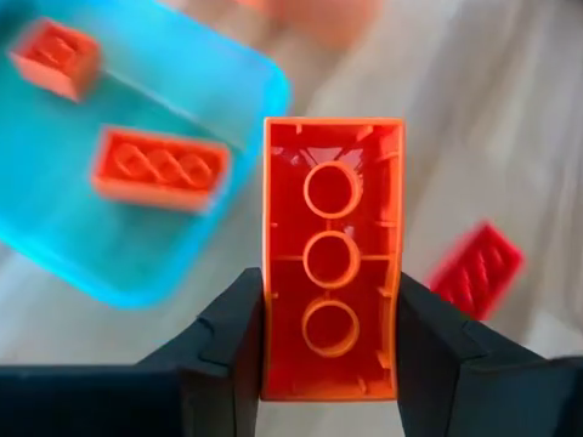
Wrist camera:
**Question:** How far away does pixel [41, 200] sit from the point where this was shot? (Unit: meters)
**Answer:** 0.205 meters.

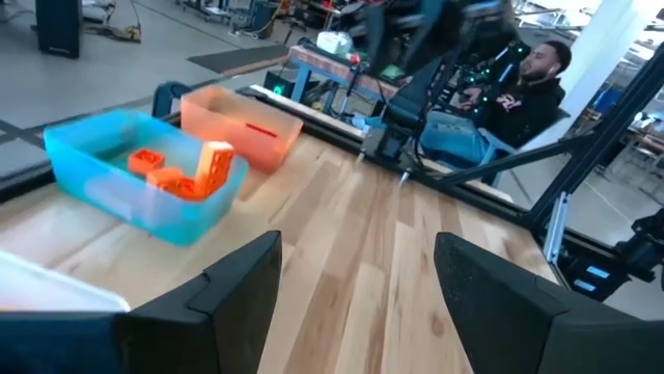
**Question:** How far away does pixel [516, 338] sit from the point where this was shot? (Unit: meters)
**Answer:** 0.069 meters.

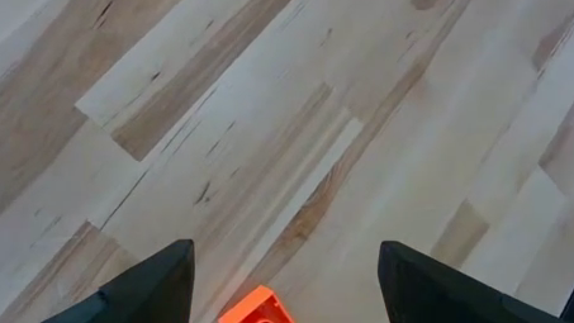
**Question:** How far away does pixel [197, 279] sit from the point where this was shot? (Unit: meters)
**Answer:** 0.221 meters.

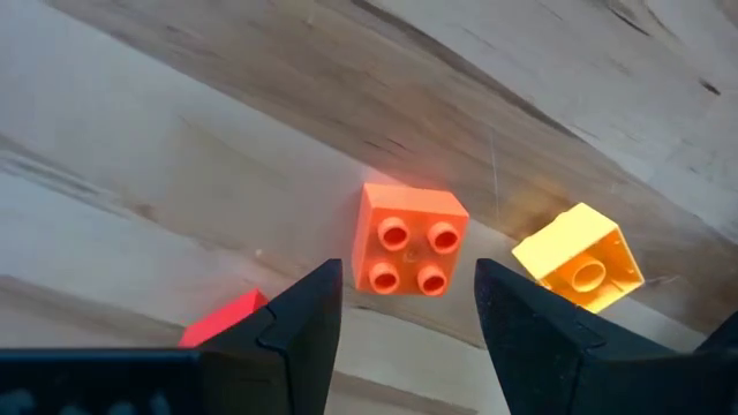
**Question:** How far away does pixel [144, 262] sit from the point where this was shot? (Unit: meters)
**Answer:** 0.128 meters.

